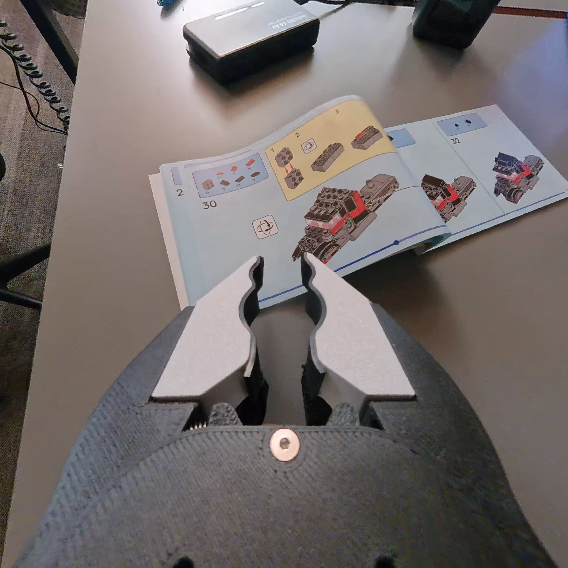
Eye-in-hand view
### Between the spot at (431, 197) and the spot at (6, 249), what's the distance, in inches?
56.1 in

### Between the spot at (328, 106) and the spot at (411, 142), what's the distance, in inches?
3.9 in

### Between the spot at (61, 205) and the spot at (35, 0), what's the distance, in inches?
49.4 in

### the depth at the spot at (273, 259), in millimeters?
167 mm

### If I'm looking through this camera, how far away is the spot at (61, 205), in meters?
0.164 m

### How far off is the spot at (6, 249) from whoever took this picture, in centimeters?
93.7 cm

